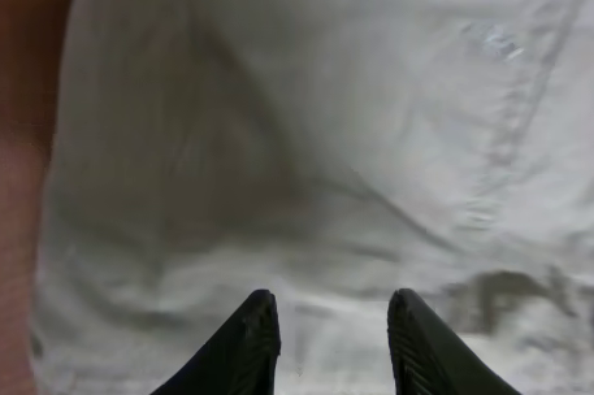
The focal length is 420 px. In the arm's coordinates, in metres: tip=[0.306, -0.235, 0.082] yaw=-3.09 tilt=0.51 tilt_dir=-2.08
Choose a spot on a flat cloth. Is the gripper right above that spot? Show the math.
Flat cloth: at (371, 122)
Where the gripper would land: (273, 236)
Error right in the picture ≈ 0.042 m
Error up in the picture ≈ 0.048 m
Picture right, in the arm's axes = (cos(yaw), sin(yaw)) = (cos(-3.09), sin(-3.09)) = (-0.999, -0.052)
Picture up, in the arm's axes = (-sin(yaw), cos(yaw)) = (0.052, -0.999)
Move = error right × picture right + error up × picture up = 0.042 × (-0.999, -0.052) + 0.048 × (0.052, -0.999) = (-0.039, -0.050) m
New position = tip + move = (0.306, -0.235) + (-0.039, -0.050) = (0.267, -0.285) m
Length of the move = √((-0.039)² + (-0.050)²) = 0.063 m
Lined up (within 0.02 m)? 0.063 ≥ 0.02, so no
